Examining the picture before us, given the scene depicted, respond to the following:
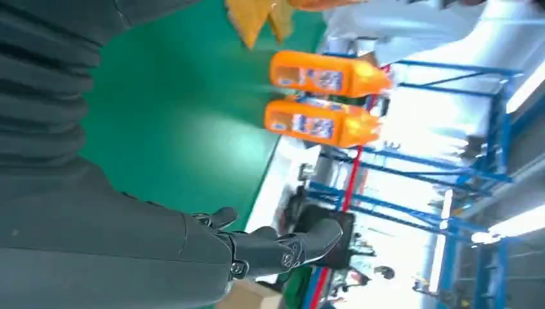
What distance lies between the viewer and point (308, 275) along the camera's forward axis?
2.525 metres

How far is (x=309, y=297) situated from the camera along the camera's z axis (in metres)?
2.481

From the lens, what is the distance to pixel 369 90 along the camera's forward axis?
2.053 feet

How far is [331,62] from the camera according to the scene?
2.096ft

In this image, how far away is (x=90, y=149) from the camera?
313 millimetres
